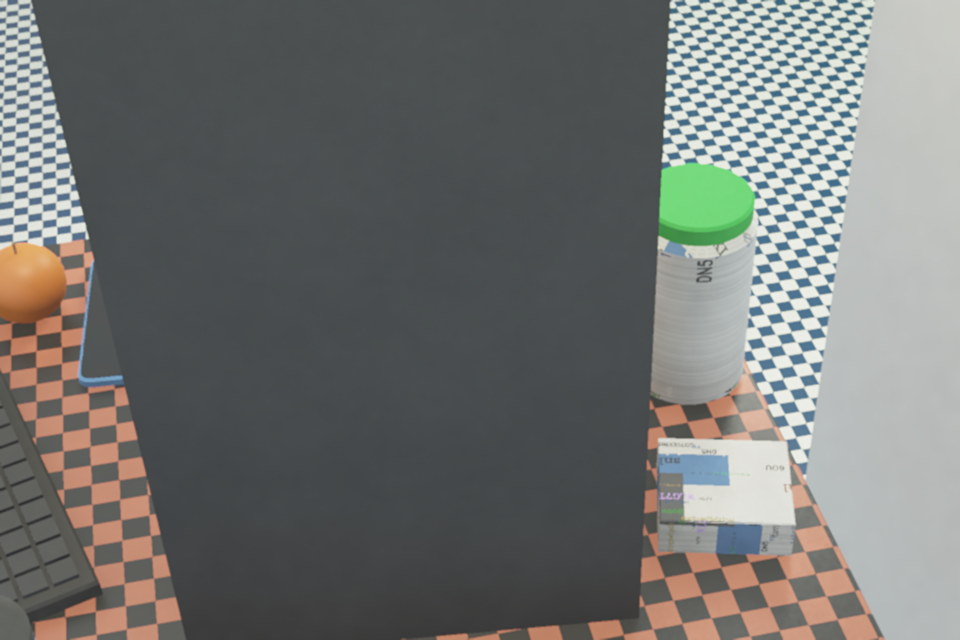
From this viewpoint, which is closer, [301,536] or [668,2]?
[668,2]

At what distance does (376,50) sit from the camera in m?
0.69

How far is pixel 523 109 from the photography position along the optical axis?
0.71 meters

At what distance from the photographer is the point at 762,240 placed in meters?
2.45

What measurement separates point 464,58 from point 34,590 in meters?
0.47

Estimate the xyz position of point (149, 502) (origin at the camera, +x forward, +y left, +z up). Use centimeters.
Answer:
(104.1, 21.5, -11.9)

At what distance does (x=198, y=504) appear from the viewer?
33.88 inches

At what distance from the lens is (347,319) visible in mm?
785

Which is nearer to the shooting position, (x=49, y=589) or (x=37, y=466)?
(x=49, y=589)

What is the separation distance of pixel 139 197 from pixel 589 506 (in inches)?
12.30

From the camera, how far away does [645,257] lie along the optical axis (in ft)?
2.55

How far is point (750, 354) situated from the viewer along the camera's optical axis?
225.9cm

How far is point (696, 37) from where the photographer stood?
2.91 meters

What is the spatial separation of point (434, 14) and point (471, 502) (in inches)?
11.97

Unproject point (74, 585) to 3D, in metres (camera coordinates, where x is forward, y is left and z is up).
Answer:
(0.972, 0.246, -0.161)

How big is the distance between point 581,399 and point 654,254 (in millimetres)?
99

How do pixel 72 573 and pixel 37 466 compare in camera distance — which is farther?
pixel 37 466

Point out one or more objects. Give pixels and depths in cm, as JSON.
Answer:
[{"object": "jar", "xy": [702, 283], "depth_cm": 101.6}]
